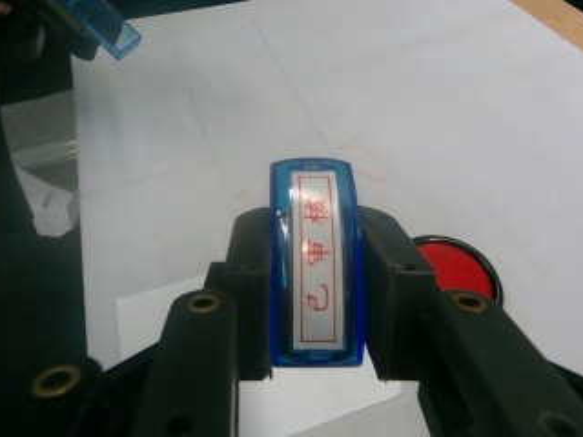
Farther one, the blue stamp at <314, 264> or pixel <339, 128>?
pixel <339, 128>
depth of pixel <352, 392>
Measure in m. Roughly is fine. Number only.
0.22
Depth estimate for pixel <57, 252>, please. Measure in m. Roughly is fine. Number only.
0.33
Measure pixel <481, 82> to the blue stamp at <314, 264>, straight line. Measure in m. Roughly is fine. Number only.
0.37
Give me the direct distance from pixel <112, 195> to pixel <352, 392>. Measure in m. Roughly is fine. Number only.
0.22
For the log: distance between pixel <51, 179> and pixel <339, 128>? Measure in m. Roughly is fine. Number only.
1.14
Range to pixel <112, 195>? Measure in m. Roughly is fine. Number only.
0.30
